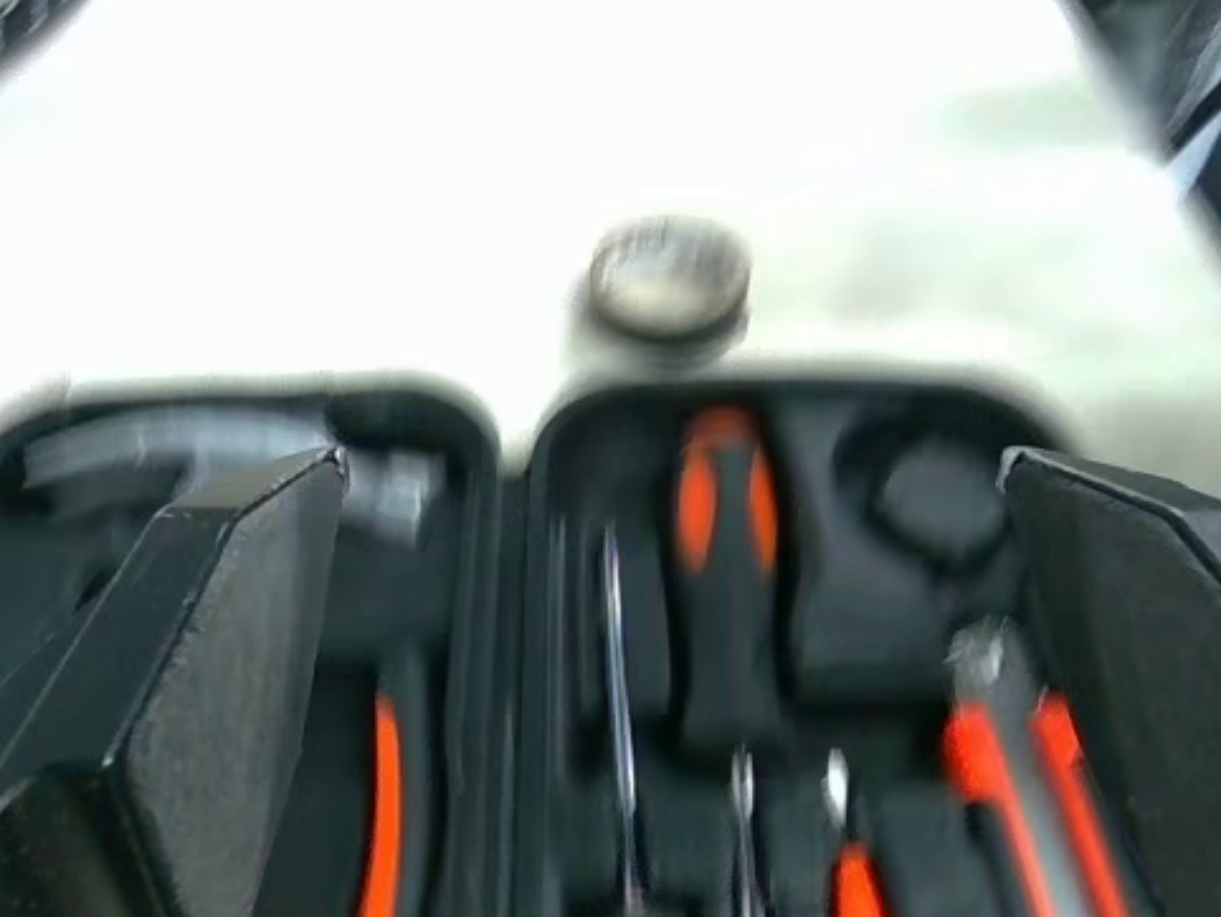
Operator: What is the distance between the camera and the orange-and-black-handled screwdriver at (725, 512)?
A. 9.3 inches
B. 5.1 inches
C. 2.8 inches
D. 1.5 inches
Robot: A. 9.3 inches
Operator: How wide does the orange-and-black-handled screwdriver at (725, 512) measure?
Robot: 0.9 inches
